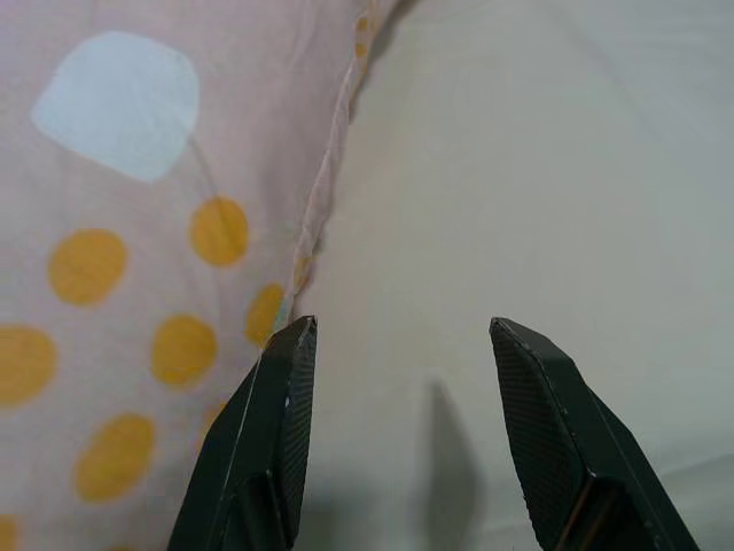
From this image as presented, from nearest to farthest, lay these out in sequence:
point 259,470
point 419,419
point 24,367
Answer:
point 259,470, point 24,367, point 419,419

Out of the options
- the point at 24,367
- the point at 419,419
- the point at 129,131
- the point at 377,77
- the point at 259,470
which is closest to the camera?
the point at 259,470

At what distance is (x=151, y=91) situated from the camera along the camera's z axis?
0.118 meters

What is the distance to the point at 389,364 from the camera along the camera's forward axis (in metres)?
0.179

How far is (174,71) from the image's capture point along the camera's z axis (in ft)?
0.402

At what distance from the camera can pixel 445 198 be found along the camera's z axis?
0.778 ft

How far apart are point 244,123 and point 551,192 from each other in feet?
0.541

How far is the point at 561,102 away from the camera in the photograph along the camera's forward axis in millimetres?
285

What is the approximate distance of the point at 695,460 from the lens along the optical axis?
16.0 cm

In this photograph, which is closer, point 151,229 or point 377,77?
point 151,229

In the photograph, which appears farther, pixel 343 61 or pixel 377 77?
pixel 377 77

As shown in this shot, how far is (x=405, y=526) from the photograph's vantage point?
0.152m

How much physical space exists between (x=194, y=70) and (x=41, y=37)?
0.033 m

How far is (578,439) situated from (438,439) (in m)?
0.097

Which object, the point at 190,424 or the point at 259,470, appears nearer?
the point at 259,470

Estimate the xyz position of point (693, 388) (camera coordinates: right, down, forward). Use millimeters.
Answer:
(118, 42, 169)

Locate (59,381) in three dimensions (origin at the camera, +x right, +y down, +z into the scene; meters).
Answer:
(-0.061, 0.022, 0.094)

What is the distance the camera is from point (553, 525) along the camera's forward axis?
7.8 centimetres

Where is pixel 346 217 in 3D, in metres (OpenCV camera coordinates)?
(-0.009, -0.027, 0.230)

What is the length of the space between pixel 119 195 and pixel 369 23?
0.167 m

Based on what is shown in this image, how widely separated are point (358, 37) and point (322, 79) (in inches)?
1.87

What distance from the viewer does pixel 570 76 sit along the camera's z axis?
0.297m

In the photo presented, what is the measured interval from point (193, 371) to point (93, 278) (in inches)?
1.22
